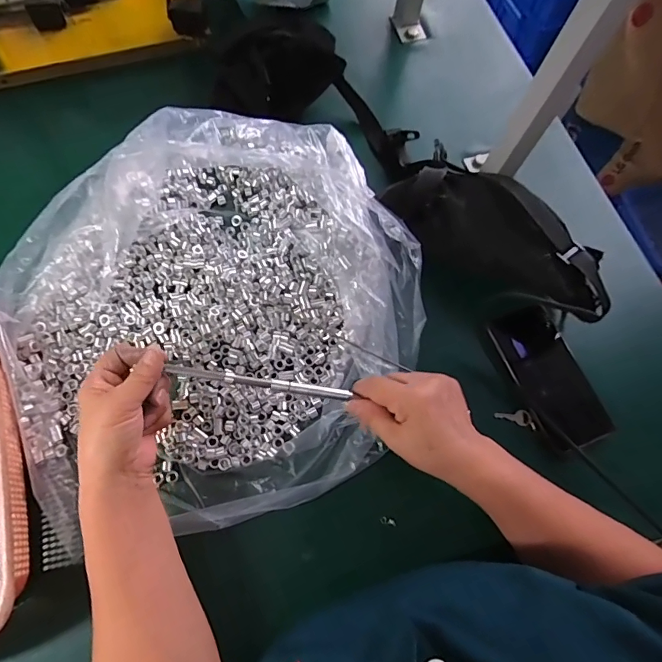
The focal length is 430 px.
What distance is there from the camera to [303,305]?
0.489 meters

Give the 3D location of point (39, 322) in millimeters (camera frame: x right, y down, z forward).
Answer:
(-312, -9, 442)

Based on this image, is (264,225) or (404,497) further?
(264,225)

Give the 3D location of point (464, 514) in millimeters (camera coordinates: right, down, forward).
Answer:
(129, 179, 419)

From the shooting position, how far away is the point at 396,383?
39.1cm

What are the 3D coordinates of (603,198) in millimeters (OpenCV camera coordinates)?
(349, -169, 582)

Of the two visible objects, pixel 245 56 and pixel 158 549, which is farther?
pixel 245 56

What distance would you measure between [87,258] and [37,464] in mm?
227

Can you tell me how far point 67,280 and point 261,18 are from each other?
462 millimetres

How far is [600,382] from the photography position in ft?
1.582

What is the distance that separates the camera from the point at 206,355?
46.7cm

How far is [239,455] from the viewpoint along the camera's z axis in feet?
1.412

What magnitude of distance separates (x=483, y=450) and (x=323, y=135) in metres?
0.383

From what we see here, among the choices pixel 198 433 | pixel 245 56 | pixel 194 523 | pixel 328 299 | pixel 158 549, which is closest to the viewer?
pixel 158 549

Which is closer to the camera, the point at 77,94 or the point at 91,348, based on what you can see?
the point at 91,348

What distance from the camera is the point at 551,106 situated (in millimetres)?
453

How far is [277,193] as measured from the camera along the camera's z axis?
1.772 feet

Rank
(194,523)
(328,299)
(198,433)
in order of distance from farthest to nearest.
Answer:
(328,299) > (198,433) > (194,523)

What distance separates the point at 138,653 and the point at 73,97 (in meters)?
0.710

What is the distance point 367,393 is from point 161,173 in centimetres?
37.5

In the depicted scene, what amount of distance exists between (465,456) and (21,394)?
1.445 ft

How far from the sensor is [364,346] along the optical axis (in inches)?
18.55

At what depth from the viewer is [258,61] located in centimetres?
56.7
